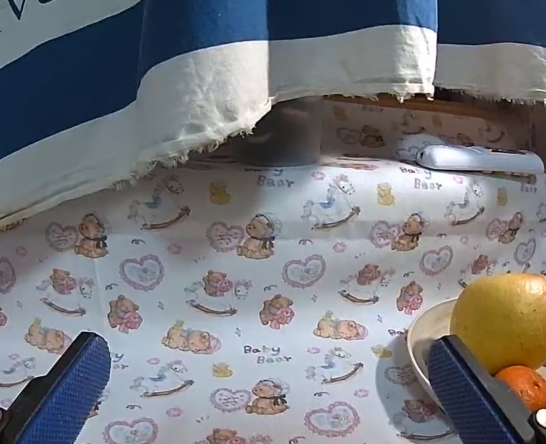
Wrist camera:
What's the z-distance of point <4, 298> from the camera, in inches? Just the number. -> 10.4
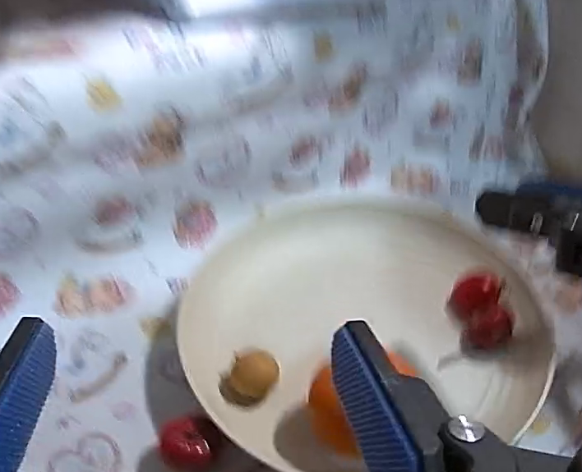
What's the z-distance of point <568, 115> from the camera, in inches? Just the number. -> 16.4
